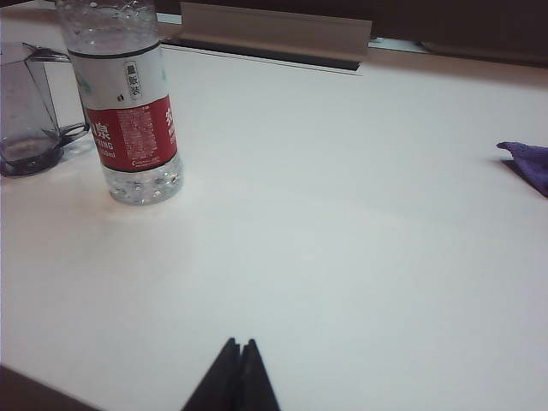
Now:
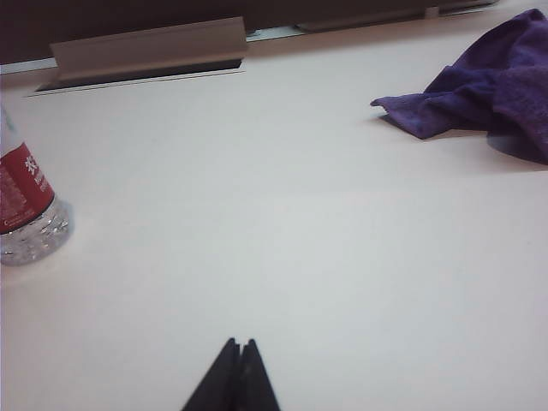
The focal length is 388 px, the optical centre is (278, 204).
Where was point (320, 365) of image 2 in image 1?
[411, 397]
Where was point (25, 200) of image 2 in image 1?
[155, 147]
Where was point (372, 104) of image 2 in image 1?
[498, 145]
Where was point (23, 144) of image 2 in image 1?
[168, 95]
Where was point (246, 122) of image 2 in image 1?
[357, 127]
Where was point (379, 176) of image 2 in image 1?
[495, 223]
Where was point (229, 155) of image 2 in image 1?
[337, 156]
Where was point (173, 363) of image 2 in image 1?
[263, 344]
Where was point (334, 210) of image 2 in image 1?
[442, 243]
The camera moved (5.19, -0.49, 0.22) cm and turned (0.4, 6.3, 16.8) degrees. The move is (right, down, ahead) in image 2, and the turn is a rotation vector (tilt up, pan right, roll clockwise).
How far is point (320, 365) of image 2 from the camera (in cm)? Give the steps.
Match in image 1: (411, 397)
Lens distortion: small
Corrected for the turn = (411, 397) rotated by (-0.4, -6.3, -16.8) degrees = (414, 354)
Shift in x = 414 − 320 = 94 px
Pixels from centre = 414 − 278 = 136 px
Depth = (focal length × move right − pixels from centre × move ahead) ÷ shift = (388 × 5.19 − 136 × 0.22) ÷ 94 = (2013.72 − 29.92) ÷ 94 = 1983.8 ÷ 94 = 21.1 cm
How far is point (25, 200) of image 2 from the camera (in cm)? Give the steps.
Match in image 1: (155, 147)
Lens distortion: small
Corrected for the turn = (155, 147) rotated by (-0.4, -6.3, -16.8) degrees = (95, 193)
Shift in x = 95 − 25 = 70 px
Pixels from centre = 95 − 278 = -183 px
Depth = (focal length × move right − pixels from centre × move ahead) ÷ shift = (388 × 5.19 − (-183) × 0.22) ÷ 70 = (2013.72 − (-40.26)) ÷ 70 = 2053.98 ÷ 70 = 29.3 cm
